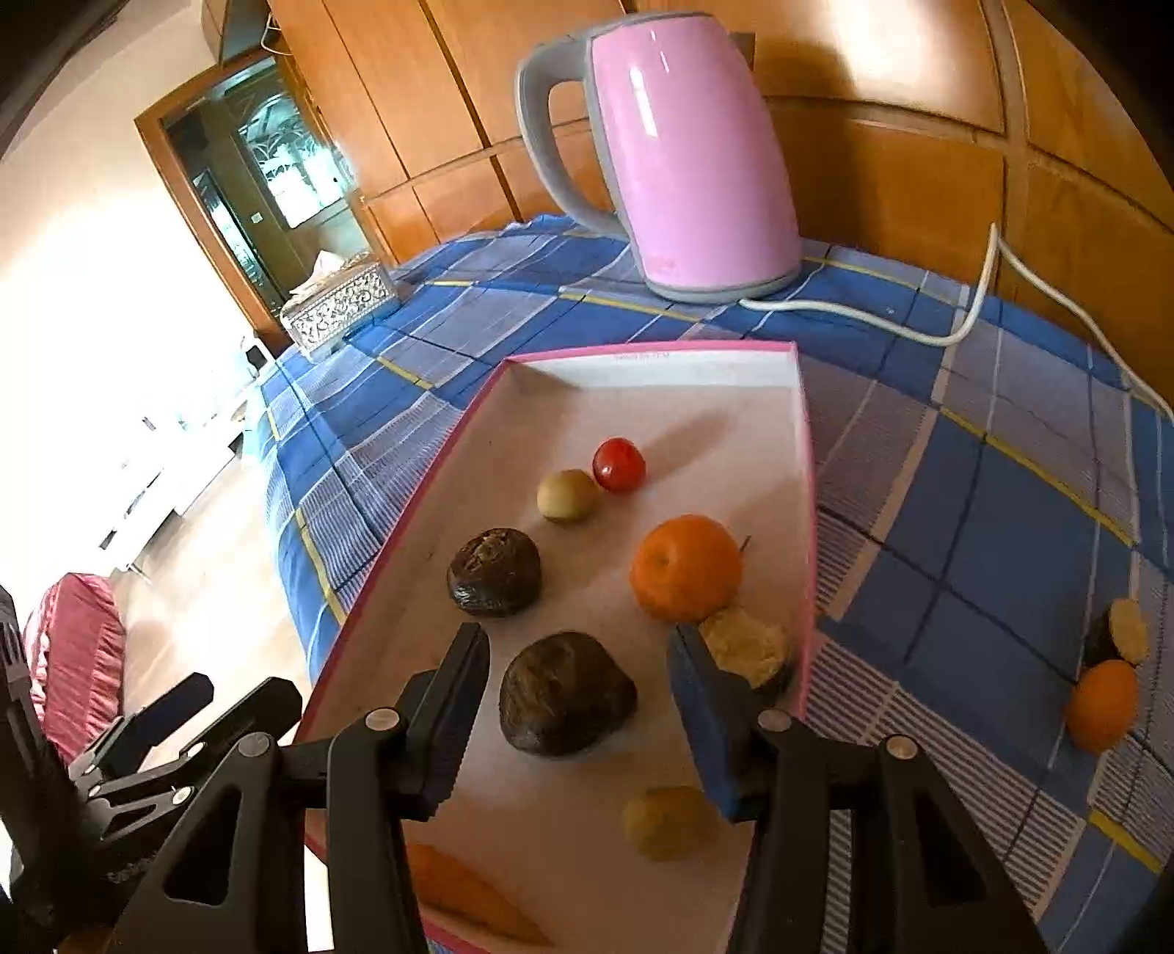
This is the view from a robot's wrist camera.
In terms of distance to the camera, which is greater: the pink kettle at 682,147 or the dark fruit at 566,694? the pink kettle
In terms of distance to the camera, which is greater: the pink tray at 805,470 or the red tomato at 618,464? the red tomato
